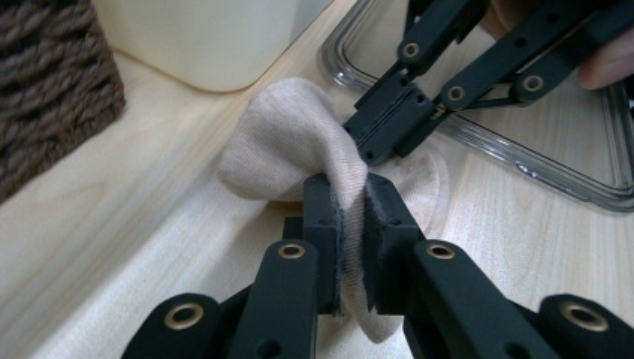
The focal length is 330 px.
Estimate the camera's range to point (290, 160).
Answer:
9.2 cm
Estimate how far from the lens point (63, 210) is.
Answer:
11.8 cm
9.6 cm: is point (489, 340) farther than that from the camera? (yes/no)
Answer:
No
Which is more close to camera, point (320, 232) or point (497, 217)?
Answer:
Point (320, 232)
Which object lies further away from the lens, point (543, 27) or point (329, 214)?
Answer:
Point (543, 27)
